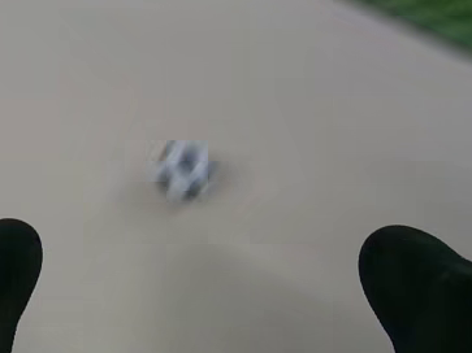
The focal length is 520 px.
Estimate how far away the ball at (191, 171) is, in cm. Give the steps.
Physical size: about 2.1 cm
Edge pixels: (158, 168), (210, 174)
Apparent size = sqrt((210 - 158)^2 + (174 - 168)^2) = 52 px
Distance from the camera = focal length * physical size / apparent size = 520 * 2.1 / 52 = 21.0 cm
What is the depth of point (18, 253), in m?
0.094
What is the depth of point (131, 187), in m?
0.197
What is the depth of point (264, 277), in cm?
16.2
